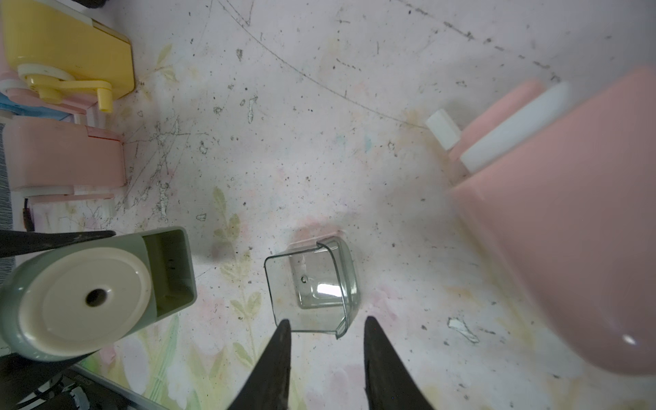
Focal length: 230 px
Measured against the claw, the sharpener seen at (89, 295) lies left.
